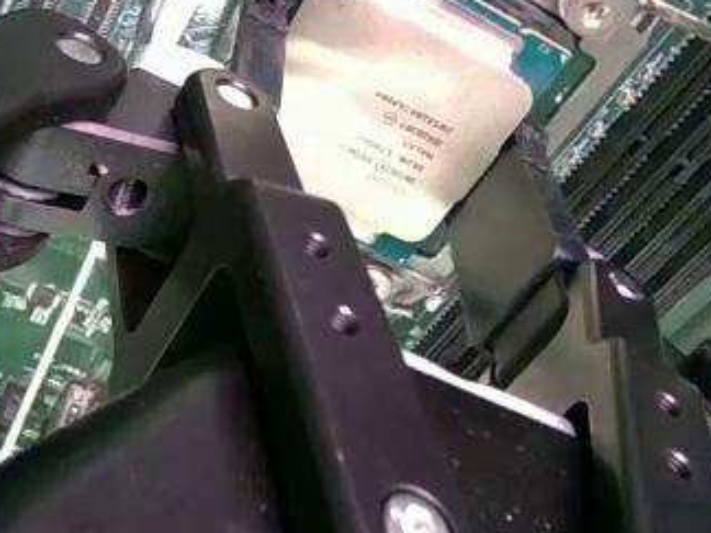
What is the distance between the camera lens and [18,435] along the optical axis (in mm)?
217

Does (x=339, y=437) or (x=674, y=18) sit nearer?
(x=339, y=437)

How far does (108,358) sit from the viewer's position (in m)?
0.201

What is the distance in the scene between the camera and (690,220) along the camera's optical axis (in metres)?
0.173

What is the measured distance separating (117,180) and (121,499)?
5.1 cm

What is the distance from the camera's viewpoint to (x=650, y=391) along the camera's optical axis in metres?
0.100

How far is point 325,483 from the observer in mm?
65

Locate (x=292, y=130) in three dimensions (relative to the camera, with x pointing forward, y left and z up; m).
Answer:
(0.145, 0.011, 0.023)

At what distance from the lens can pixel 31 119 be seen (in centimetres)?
9.1

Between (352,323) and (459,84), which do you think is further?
(459,84)

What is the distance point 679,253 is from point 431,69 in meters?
0.072

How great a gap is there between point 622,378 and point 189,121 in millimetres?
59

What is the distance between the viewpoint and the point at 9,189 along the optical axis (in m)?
0.098

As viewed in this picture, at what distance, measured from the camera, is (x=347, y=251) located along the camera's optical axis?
0.087 metres

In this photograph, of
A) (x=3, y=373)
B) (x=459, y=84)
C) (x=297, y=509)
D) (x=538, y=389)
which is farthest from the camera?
(x=3, y=373)

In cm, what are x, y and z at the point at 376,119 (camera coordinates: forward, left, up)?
(14.5, -0.3, 2.5)

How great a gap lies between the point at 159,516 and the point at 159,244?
0.175 ft

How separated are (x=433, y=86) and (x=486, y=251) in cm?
2.8

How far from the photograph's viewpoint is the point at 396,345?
3.14 inches

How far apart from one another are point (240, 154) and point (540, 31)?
6.9 centimetres

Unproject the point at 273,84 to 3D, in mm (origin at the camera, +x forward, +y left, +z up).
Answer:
(121, 12, 26)

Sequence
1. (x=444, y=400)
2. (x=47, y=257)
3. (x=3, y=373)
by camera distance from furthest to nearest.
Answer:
(x=3, y=373) > (x=47, y=257) > (x=444, y=400)

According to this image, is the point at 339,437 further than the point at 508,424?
No
